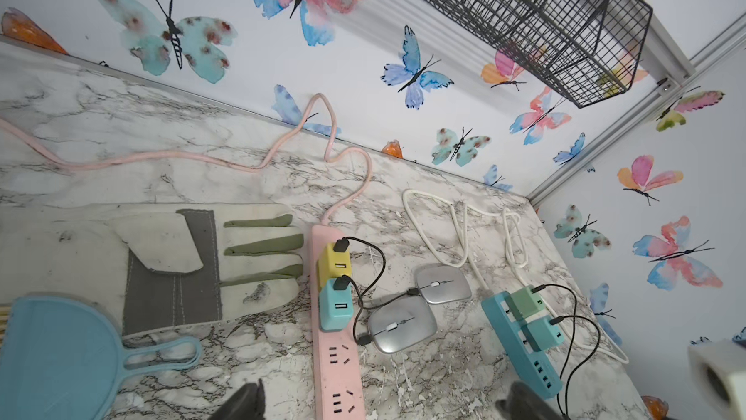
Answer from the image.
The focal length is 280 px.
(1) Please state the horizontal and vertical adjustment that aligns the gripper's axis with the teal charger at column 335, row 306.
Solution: left 4.4 cm; down 9.5 cm
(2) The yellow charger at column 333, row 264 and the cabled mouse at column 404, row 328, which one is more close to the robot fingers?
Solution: the yellow charger
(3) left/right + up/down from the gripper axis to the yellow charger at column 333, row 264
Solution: left 5.0 cm; down 7.3 cm
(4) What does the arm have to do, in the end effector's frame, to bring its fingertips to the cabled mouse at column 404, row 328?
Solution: right 3.1 cm; down 17.7 cm; forward 21.1 cm
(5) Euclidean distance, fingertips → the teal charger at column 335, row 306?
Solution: 18.7 cm
